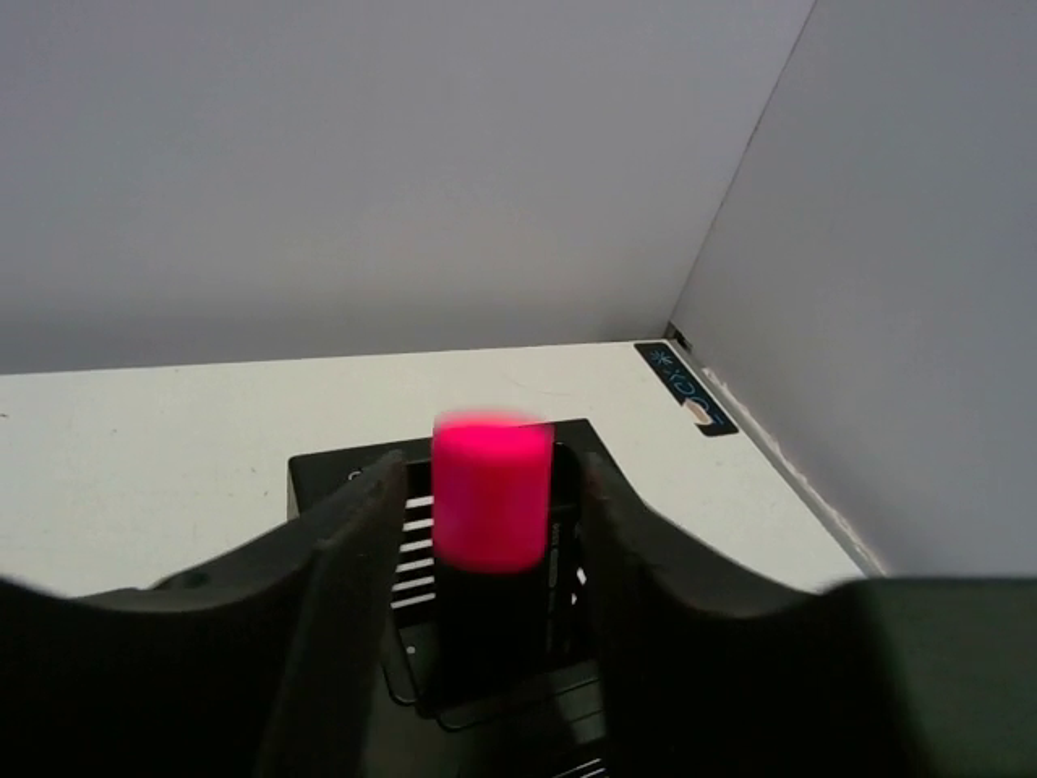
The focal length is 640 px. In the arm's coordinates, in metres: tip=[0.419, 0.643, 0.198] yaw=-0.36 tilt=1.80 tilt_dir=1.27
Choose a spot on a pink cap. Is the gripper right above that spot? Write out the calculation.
Pink cap: at (491, 457)
Going straight down, the gripper lands at: (492, 469)
Offset right in the image ≈ -0.001 m
Offset up in the image ≈ -0.003 m
Image right, in the arm's axes = (cos(yaw), sin(yaw)) = (cos(-0.36), sin(-0.36)) = (0.936, -0.352)
Image up, in the arm's axes = (-sin(yaw), cos(yaw)) = (0.352, 0.936)
Move = offset right × image right + offset up × image up = -0.001 × (0.936, -0.352) + (-0.003) × (0.352, 0.936) = (-0.002, -0.002) m
Goal = tip + move = (0.419, 0.643) + (-0.002, -0.002) = (0.417, 0.641) m
Length of the move = √((-0.002)² + (-0.002)²) = 0.003 m
Lined up (within 0.02 m)? 0.003 < 0.02, so yes
